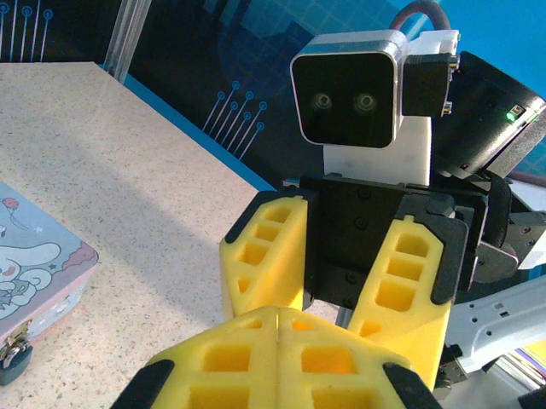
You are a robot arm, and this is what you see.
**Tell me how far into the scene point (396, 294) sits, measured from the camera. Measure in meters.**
approximately 0.106 meters

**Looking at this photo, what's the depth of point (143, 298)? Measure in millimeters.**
approximately 388 millimeters

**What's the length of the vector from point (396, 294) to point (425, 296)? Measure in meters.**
approximately 0.009 meters

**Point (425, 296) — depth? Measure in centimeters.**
approximately 10.1 centimeters

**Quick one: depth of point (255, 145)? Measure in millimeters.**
approximately 741 millimeters

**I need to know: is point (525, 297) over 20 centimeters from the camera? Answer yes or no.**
yes

